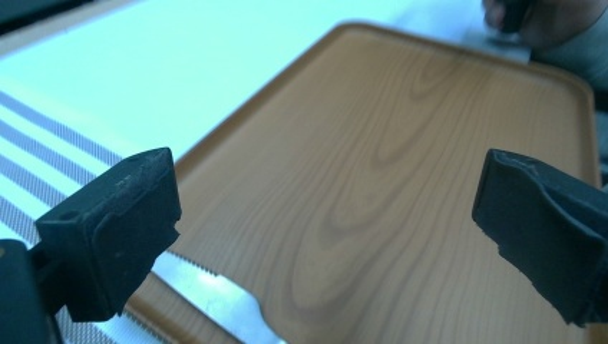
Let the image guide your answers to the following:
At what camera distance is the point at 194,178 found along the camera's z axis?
0.742 feet

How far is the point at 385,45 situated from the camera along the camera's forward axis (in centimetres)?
37.1

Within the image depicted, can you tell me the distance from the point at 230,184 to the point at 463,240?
16.2 cm

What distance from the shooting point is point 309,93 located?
0.299 m

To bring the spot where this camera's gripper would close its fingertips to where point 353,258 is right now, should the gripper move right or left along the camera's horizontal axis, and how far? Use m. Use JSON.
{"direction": "right", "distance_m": 0.020}

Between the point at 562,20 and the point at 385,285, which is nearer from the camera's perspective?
the point at 385,285

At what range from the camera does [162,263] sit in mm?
182

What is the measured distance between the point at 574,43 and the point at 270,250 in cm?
36.7

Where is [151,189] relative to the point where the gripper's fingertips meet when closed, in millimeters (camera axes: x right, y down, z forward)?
(-46, 2, -37)

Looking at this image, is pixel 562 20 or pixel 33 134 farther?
pixel 562 20

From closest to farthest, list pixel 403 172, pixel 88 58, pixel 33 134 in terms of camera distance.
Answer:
1. pixel 403 172
2. pixel 33 134
3. pixel 88 58

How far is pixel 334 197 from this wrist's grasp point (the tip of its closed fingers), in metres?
0.109

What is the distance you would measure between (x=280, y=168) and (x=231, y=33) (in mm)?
240

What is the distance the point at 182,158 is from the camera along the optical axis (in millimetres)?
226

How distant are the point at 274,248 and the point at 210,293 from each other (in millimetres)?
44

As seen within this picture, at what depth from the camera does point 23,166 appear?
233mm

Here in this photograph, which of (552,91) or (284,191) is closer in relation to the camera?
(284,191)

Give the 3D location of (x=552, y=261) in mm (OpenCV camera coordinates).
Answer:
(52, 19, 65)

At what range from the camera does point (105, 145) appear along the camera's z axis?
0.250m

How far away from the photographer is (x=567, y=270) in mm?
62

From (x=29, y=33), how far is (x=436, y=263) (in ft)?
1.666

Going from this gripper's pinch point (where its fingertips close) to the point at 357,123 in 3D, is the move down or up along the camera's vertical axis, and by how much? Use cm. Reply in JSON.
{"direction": "up", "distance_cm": 4.4}

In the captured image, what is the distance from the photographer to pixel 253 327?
6.34 inches

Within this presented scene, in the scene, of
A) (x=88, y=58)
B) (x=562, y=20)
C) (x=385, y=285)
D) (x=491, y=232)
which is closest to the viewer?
(x=491, y=232)

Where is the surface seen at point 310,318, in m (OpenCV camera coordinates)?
(0.003, 0.078, 0.166)

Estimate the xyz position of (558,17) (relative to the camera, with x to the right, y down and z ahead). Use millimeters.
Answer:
(253, -154, 308)

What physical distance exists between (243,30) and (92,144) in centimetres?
23.2
